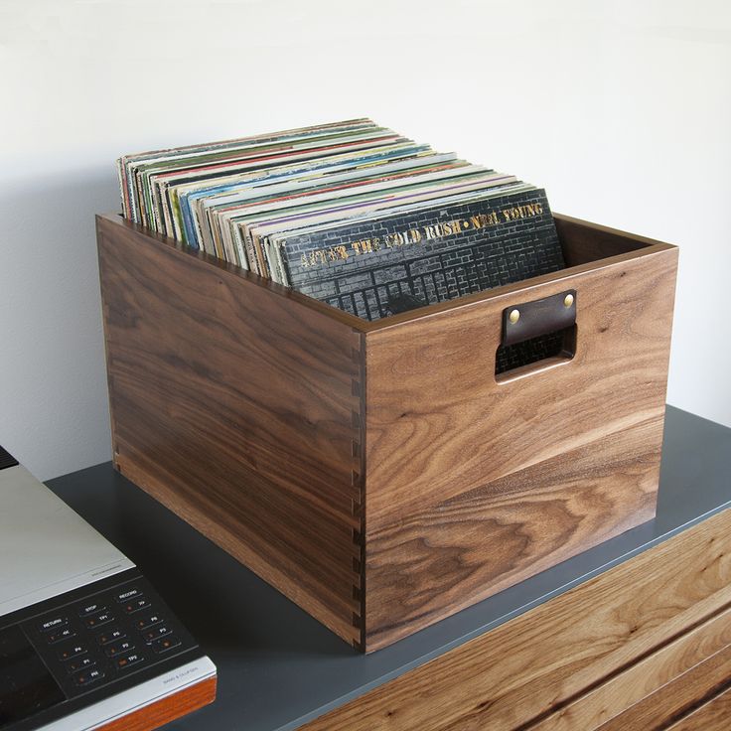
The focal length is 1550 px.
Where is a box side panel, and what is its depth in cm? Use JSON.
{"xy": [238, 416], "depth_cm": 146.5}
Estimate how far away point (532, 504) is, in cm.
147.8
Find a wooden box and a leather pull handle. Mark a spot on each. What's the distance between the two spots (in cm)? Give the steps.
Wooden box: at (387, 425), depth ~ 133.1 cm
Leather pull handle: at (538, 317), depth ~ 139.4 cm
Gap across the image ~ 16.6 cm
Depth gap = 139.4 - 133.1 = 6.3 cm
Total distance = sqrt(gap across the image**2 + depth gap**2) = sqrt(16.6**2 + 6.3**2) = 17.8 cm
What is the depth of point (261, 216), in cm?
144.0
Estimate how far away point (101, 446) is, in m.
1.80
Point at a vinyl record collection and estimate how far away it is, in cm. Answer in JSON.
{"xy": [348, 215], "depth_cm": 145.0}
